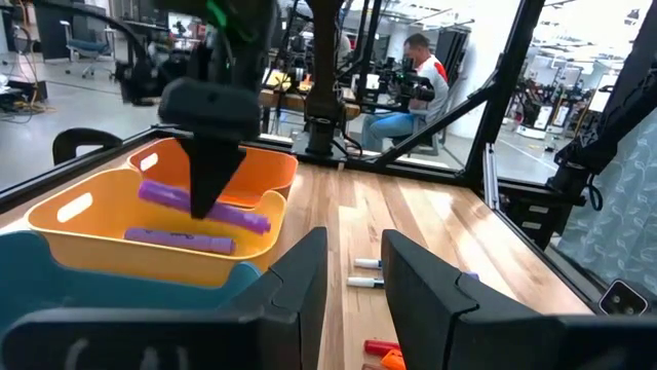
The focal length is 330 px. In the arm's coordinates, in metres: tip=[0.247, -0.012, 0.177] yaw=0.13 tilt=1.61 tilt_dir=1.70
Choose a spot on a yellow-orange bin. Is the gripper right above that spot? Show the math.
Yellow-orange bin: pixel (103, 200)
Spot straight below the gripper: below the picture
Gap right in the picture ≈ -0.250 m
Gap up in the picture ≈ 0.248 m
Picture right, in the arm's axes = (cos(yaw), sin(yaw)) = (cos(0.13), sin(0.13)) = (0.992, 0.130)
Picture up, in the arm's axes = (-sin(yaw), cos(yaw)) = (-0.130, 0.992)
Move = gap right * picture right + gap up * picture up = -0.250 * (0.992, 0.130) + 0.248 * (-0.130, 0.992) = (-0.280, 0.214) m
Goal = tip + move = (0.247, -0.012) + (-0.280, 0.214) = (-0.033, 0.202) m
Distance to move = sqrt((-0.280)^2 + 0.214^2) = 0.352 m
Lined up (within 0.02 m)? 0.352 >= 0.02, so no
